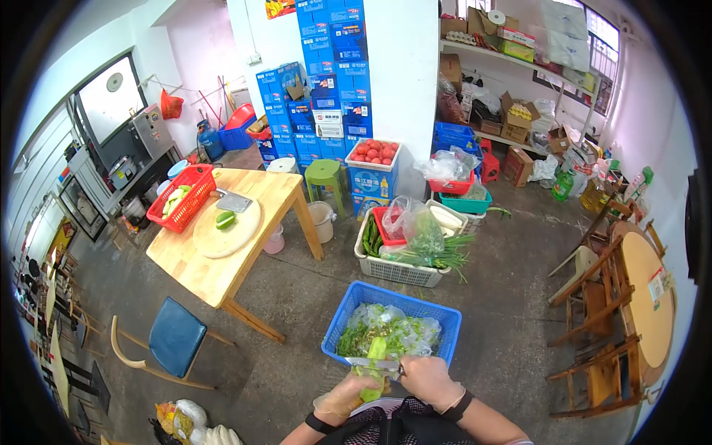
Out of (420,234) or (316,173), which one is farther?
(316,173)

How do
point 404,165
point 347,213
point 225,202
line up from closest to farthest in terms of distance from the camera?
1. point 225,202
2. point 404,165
3. point 347,213

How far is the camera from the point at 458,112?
5.955 feet

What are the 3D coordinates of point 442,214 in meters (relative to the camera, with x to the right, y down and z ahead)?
(0.534, -0.080, 1.344)

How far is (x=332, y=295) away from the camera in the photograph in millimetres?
1376

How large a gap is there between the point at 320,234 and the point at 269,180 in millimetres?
569

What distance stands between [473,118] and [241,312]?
2451 mm

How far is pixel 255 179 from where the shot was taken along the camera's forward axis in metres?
1.05

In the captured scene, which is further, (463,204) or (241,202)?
(463,204)

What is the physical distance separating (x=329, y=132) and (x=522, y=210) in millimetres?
1879

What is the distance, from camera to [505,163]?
1.89 m

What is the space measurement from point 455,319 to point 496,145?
1.96 m

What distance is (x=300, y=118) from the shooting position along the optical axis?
1409 mm

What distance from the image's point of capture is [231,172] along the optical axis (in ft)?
3.55

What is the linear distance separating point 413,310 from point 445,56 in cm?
209.1

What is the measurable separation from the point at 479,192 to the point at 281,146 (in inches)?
56.79

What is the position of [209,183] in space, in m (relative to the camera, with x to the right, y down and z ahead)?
(-0.725, -0.214, 0.946)

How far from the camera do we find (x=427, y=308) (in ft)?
3.47

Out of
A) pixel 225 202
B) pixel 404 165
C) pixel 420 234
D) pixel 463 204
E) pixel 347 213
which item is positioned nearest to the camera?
pixel 225 202

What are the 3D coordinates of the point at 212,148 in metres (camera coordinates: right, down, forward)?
(-1.427, -0.780, 1.845)

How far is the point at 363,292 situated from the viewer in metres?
1.14

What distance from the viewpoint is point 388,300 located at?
3.683 feet

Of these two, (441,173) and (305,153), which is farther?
(305,153)
